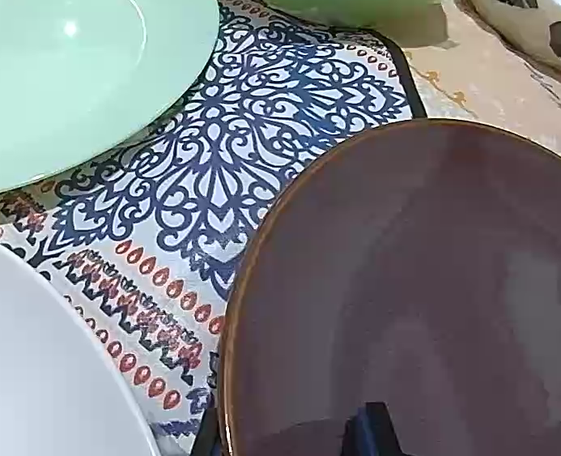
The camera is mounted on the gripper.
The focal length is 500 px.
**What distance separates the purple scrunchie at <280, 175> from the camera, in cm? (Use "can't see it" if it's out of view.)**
can't see it

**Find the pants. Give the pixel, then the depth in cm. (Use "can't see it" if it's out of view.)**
can't see it

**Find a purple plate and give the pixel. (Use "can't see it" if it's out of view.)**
<460, 324>

